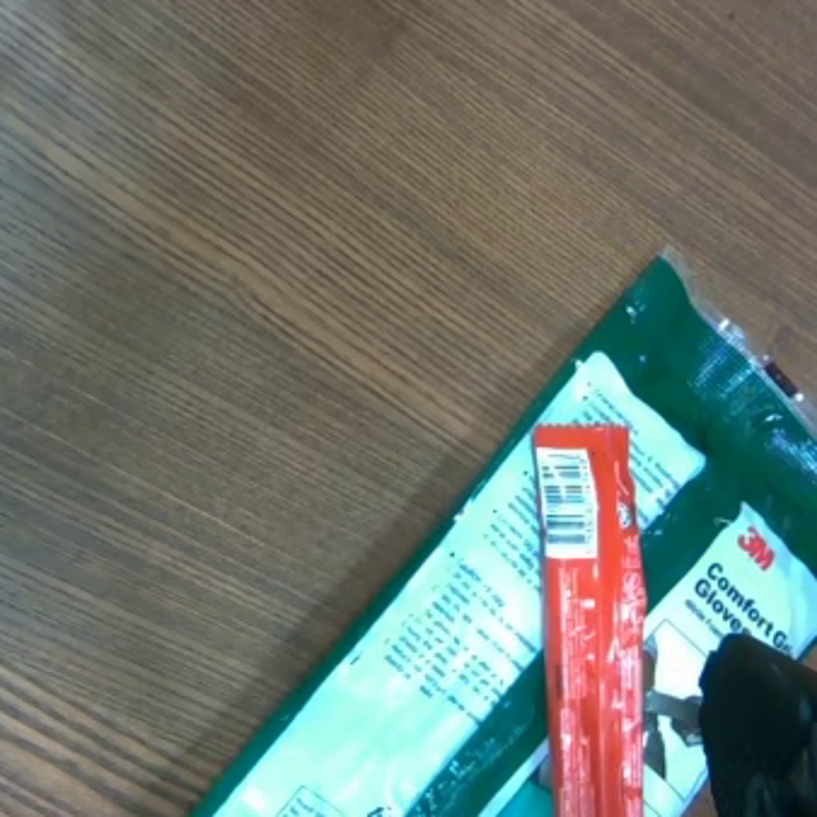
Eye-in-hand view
Prompt: Numbering the items starting from the image's right edge, which gets number 1, the package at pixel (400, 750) or the red packet at pixel (593, 564)?
Response: The red packet

Prompt: Should I tell a person facing the camera to turn to their left from the package to find the red packet at pixel (593, 564)?
Response: Yes

